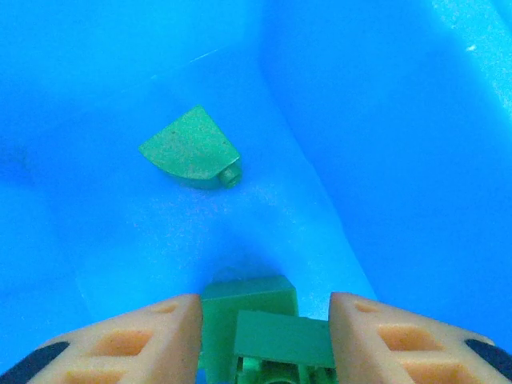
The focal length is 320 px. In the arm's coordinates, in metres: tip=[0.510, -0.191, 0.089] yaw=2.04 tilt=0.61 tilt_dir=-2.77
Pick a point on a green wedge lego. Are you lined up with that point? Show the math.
Green wedge lego: pixel (193, 153)
Spot straight below the gripper: (259, 295)
Error right in the picture ≈ -0.027 m
Error up in the picture ≈ 0.055 m
Picture right, in the arm's axes = (cos(yaw), sin(yaw)) = (cos(2.04), sin(2.04)) = (-0.452, 0.892)
Picture up, in the arm's axes = (-sin(yaw), cos(yaw)) = (-0.892, -0.452)
Move = error right × picture right + error up × picture up = -0.027 × (-0.452, 0.892) + 0.055 × (-0.892, -0.452) = (-0.037, -0.049) m
Target = tip + move = (0.510, -0.191) + (-0.037, -0.049) = (0.473, -0.240) m
Length of the move = √((-0.037)² + (-0.049)²) = 0.061 m
Lined up (within 0.02 m)? 0.061 ≥ 0.02, so no
